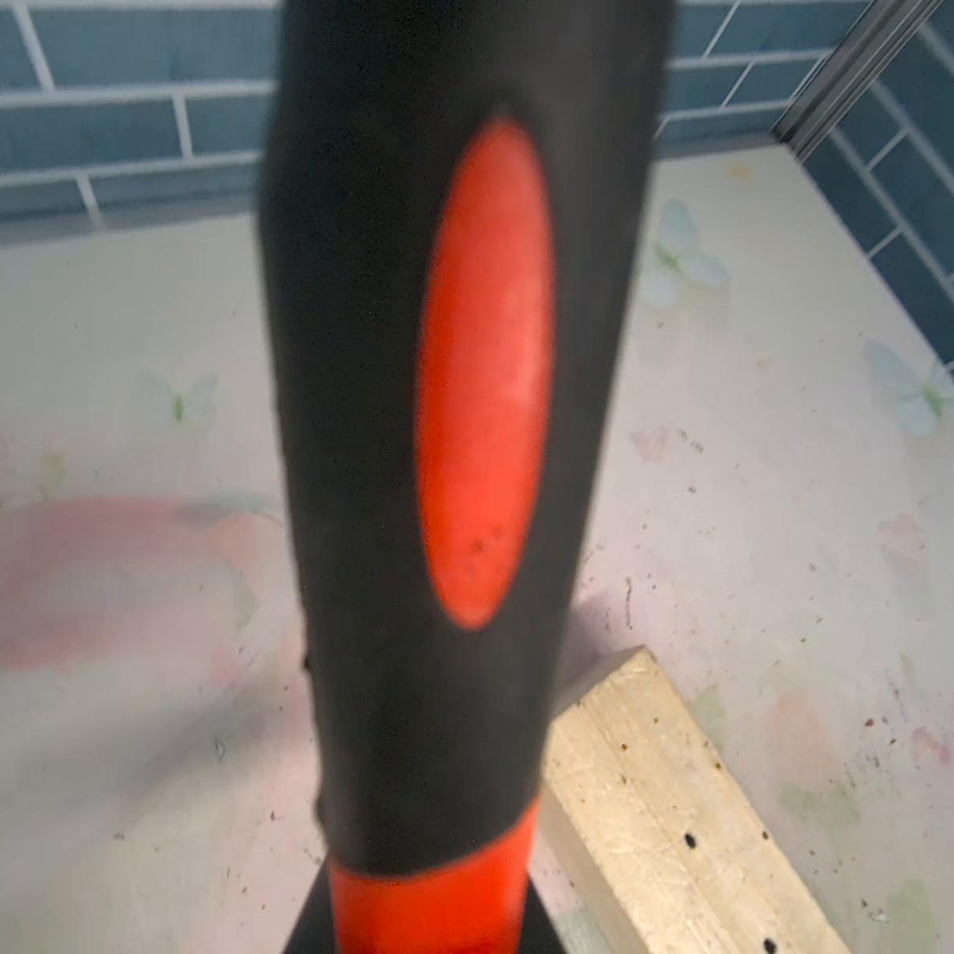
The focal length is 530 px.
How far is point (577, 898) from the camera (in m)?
0.25
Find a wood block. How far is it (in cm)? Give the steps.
Location: (672, 859)
Edge pixels: (582, 899), (742, 793)
Apparent size = √((742 − 582)² + (899 − 793)²) = 192 px
Actual size ≈ 8.4 cm
Distance = focal length × actual size ÷ apparent size = 530 × 8.4 ÷ 192 = 23.2 cm
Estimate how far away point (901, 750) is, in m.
0.31
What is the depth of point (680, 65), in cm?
43.3
